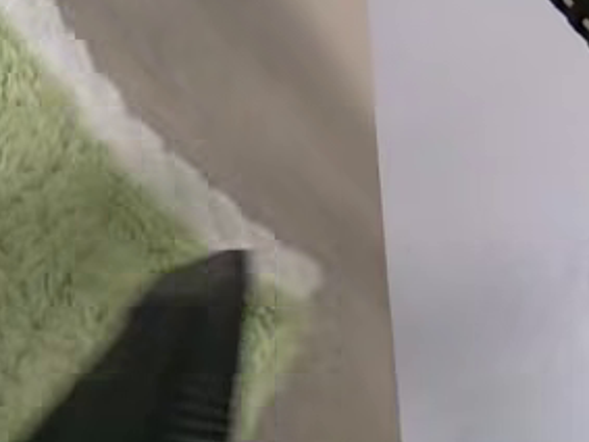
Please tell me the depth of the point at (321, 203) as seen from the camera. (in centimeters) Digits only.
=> 24.2
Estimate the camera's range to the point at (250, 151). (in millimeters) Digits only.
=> 213
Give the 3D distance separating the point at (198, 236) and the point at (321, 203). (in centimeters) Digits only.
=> 8.0
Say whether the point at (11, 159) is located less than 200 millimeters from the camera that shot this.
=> yes
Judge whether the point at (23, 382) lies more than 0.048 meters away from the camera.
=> yes
